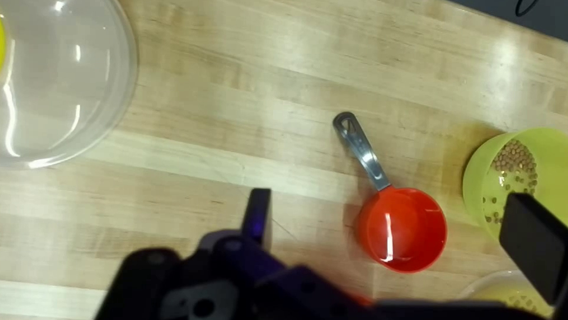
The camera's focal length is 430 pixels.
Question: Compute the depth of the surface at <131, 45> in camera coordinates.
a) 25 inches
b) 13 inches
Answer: b

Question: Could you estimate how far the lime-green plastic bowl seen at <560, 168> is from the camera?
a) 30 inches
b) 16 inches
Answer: b

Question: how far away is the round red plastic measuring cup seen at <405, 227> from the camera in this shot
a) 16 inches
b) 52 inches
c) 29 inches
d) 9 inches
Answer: a

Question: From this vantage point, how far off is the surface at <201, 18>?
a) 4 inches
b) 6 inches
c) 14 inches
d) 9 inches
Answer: c

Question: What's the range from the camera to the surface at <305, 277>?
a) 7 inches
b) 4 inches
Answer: b

